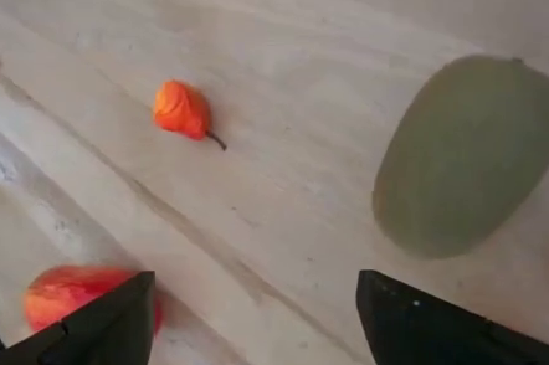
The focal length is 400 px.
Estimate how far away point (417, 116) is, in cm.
14.7
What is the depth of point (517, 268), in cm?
16.2
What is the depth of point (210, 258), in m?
0.25
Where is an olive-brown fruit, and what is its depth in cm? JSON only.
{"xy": [470, 154], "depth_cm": 13.3}
